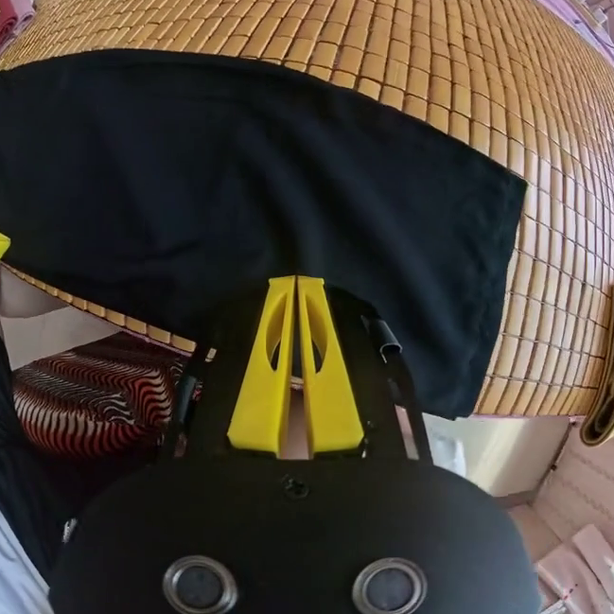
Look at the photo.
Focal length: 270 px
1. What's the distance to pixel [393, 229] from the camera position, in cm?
21.7 centimeters
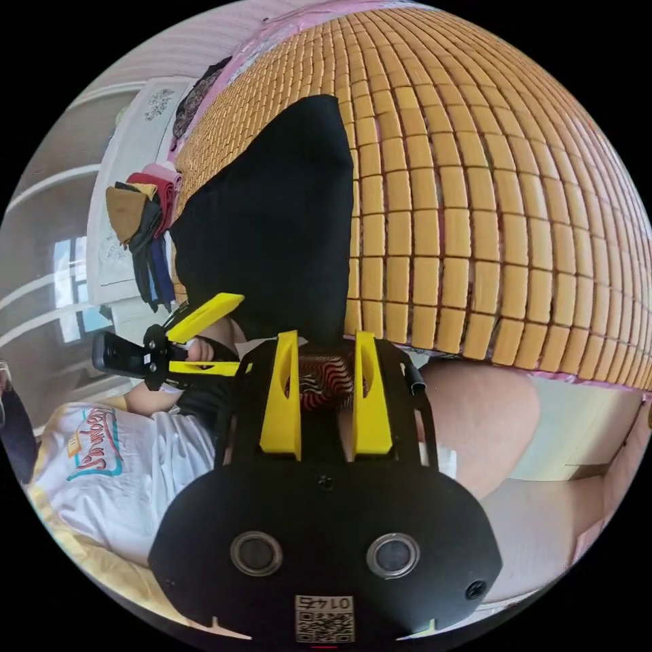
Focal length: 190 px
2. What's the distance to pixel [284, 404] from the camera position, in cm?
7.2 centimeters
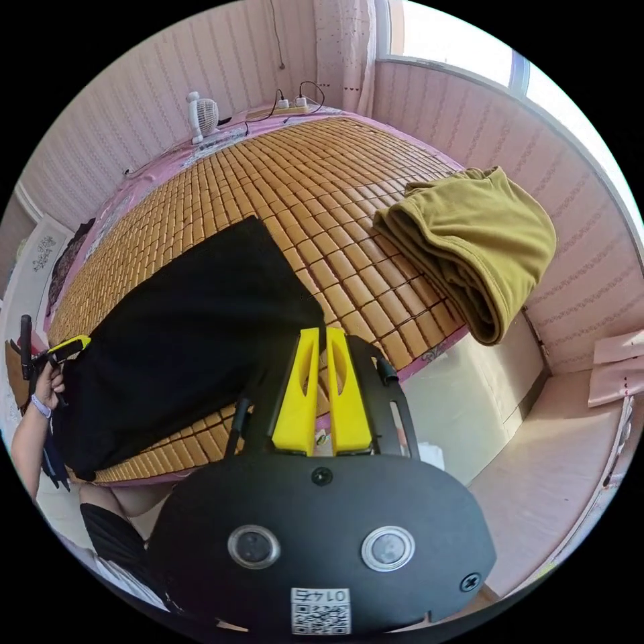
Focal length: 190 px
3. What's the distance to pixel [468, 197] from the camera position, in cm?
21.7 centimeters
